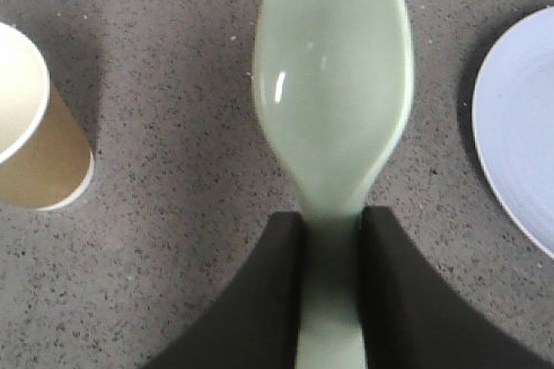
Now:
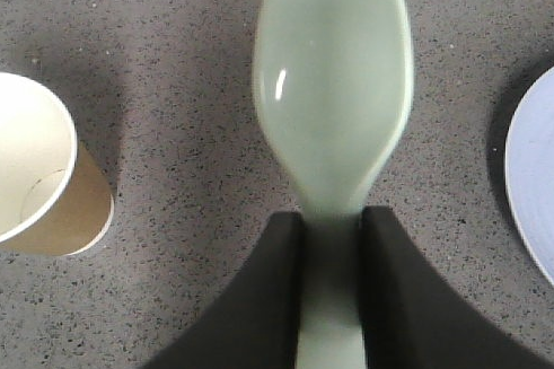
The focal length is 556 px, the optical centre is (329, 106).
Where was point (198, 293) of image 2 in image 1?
[177, 244]
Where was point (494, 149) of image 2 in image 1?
[464, 104]
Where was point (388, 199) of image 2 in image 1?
hidden
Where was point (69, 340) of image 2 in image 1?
[52, 290]
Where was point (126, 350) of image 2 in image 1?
[108, 298]
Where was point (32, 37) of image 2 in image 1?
[10, 4]
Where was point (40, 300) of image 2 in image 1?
[22, 253]
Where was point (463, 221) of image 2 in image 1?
[434, 172]
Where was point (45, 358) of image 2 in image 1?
[28, 307]
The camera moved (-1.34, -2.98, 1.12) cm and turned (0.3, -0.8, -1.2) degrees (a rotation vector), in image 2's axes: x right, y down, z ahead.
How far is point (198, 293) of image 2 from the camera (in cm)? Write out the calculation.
Same point in image 1: (177, 244)
Lens distortion: small
Corrected for the turn = (177, 244) rotated by (-0.3, 0.8, 1.2) degrees = (182, 243)
Disparity in y = 243 - 293 = -50 px
Pixels from centre = 243 - 106 = 137 px
Depth = (focal length · move down - pixels from centre · move ahead) / disparity = (556 · (-2.98) - 137 · 1.12) / (-50) = (-1656.88 - 153.44) / (-50) = -1810.32 / (-50) = 36.2 cm
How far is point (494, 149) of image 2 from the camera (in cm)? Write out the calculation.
Same point in image 1: (464, 104)
Lens distortion: small
Corrected for the turn = (464, 104) rotated by (-0.3, 0.8, 1.2) degrees = (472, 110)
Disparity in y = 110 - 149 = -39 px
Pixels from centre = 110 - 106 = 4 px
Depth = (focal length · move down - pixels from centre · move ahead) / disparity = (556 · (-2.98) - 4 · 1.12) / (-39) = (-1656.88 - 4.48) / (-39) = -1661.36 / (-39) = 42.6 cm
